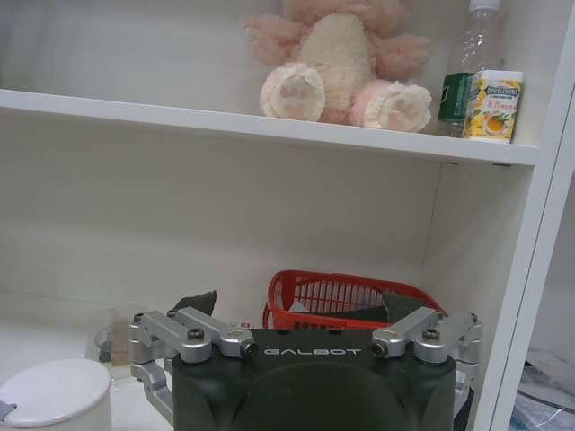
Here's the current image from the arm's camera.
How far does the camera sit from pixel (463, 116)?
approx. 16.6 in
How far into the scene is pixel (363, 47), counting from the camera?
approx. 17.8 in
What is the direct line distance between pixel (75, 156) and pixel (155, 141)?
approx. 5.9 in
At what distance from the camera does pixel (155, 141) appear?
approx. 23.5 in
